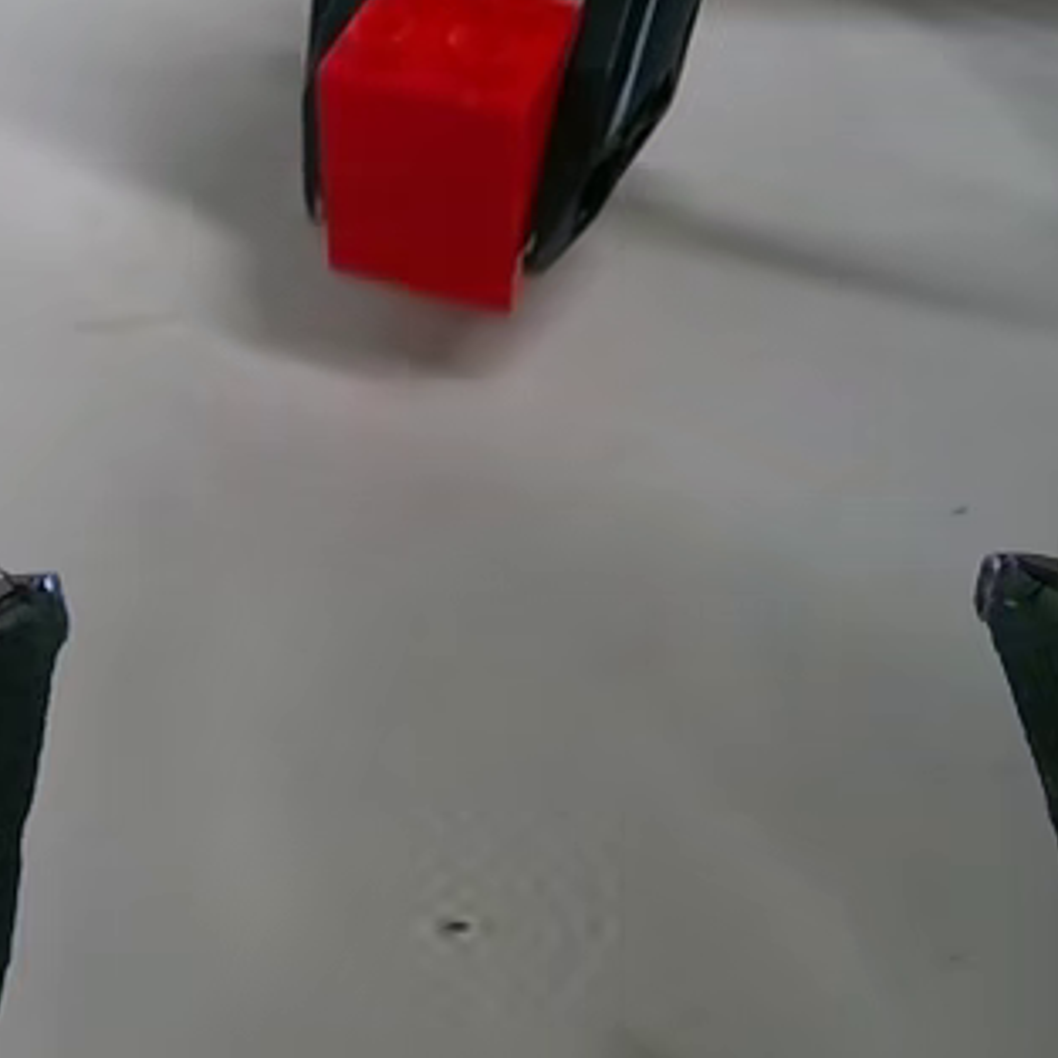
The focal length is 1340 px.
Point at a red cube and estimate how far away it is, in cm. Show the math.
Position in the image: (434, 126)
Edge pixels: (319, 98), (543, 150)
Apparent size = √((543 - 319)² + (150 - 98)²) = 230 px
True size ≈ 3.2 cm
Distance from the camera = focal length · true size / apparent size = 1340 · 3.2 / 230 = 18.6 cm
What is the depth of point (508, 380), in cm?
22.0
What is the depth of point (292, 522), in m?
0.200
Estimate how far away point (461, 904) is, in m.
0.159
